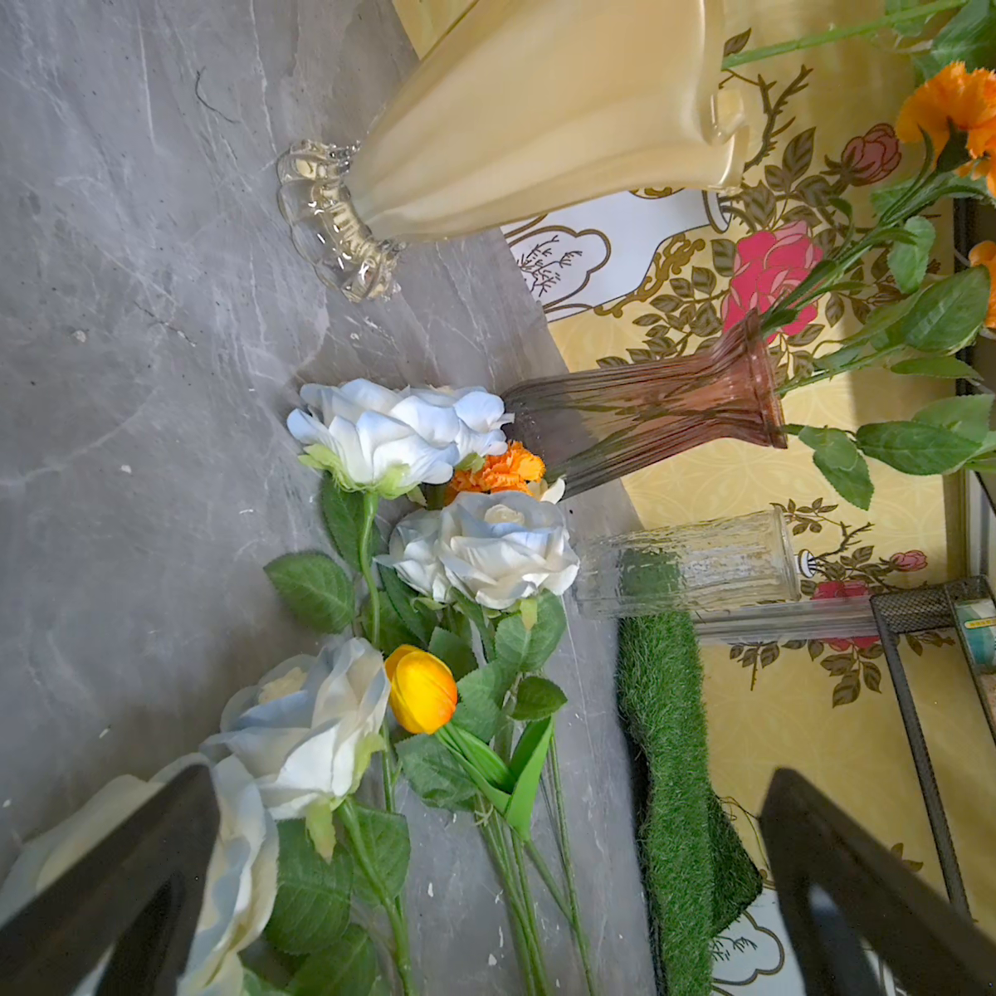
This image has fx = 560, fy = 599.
TCP aim correction toward the orange marigold at (977, 101): Right 9.7 in, up 4.8 in.
the yellow tulip at (423, 696) left or right of hand: Left.
axial distance tip to the yellow tulip at (423, 696): 5.5 in.
gripper advance needed to reach the orange marigold at (977, 101): 10.3 in.
